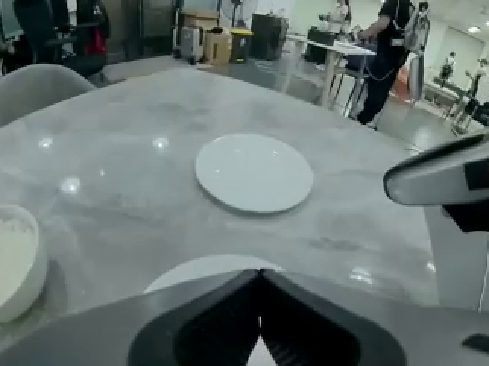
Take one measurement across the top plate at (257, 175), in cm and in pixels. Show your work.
Real size ≈ 15.3 cm
Edge pixels: (196, 173), (312, 173)
Apparent size = 312 - 196 = 116 px
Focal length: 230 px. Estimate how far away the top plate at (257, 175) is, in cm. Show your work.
Distance = focal length * real size / apparent size = 230 * 15.3 / 116 = 30.3 cm
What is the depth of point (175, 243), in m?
0.203
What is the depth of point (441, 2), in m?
3.265
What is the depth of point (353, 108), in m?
2.617
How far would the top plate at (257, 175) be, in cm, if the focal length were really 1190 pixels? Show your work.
Distance = focal length * real size / apparent size = 1190 * 15.3 / 116 = 157.0 cm
